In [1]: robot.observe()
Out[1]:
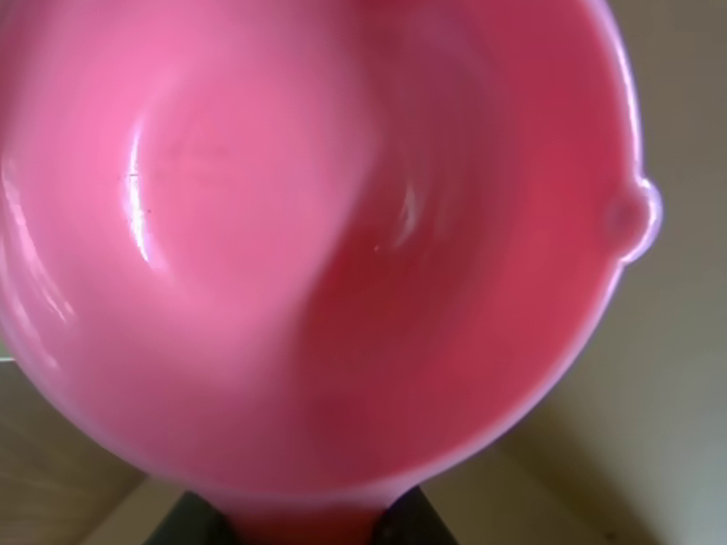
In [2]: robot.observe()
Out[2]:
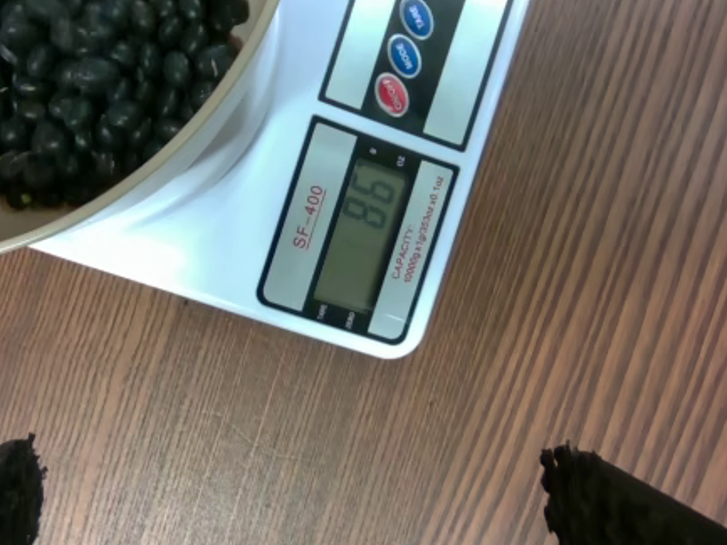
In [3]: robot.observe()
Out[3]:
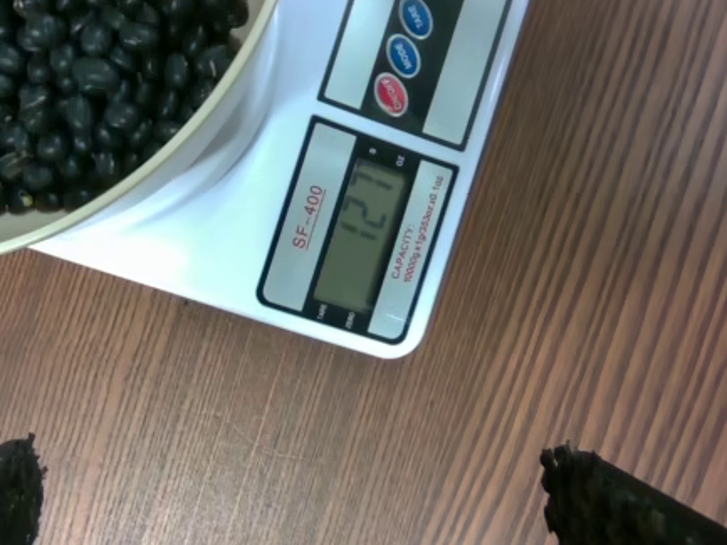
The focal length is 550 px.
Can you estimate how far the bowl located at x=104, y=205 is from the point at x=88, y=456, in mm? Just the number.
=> 142
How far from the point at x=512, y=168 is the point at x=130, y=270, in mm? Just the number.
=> 147
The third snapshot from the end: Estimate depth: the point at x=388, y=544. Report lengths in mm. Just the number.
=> 67
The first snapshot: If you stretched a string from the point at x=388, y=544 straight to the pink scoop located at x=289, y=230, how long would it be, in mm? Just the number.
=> 48
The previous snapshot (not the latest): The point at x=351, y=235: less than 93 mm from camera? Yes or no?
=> no
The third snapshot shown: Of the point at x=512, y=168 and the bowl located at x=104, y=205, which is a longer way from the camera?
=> point at x=512, y=168
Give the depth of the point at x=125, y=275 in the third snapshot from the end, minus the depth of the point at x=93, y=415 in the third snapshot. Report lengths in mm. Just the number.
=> -124
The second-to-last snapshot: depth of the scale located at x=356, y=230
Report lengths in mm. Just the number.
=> 192
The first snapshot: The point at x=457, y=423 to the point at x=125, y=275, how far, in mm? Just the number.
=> 52
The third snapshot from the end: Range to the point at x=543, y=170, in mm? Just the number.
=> 77
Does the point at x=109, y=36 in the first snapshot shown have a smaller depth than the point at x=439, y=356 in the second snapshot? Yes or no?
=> yes
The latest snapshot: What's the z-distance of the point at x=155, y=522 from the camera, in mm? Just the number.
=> 204
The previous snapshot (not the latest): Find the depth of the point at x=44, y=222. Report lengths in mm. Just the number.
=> 150
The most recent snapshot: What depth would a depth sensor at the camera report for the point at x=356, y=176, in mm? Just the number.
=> 192
